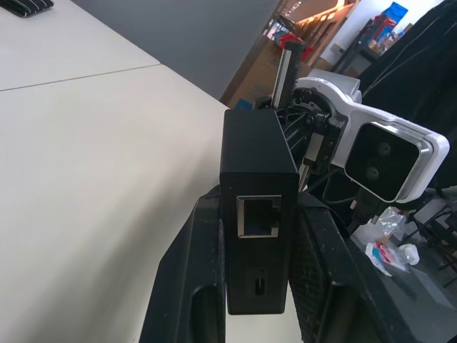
need width of the small black box located at (259, 175)
A rough figure will do.
2 cm.
depth of the small black box located at (259, 175)
A rough figure will do.
7 cm.
Please tell me how long the small black box located at (259, 175) is. A rough figure will do.
7 cm.
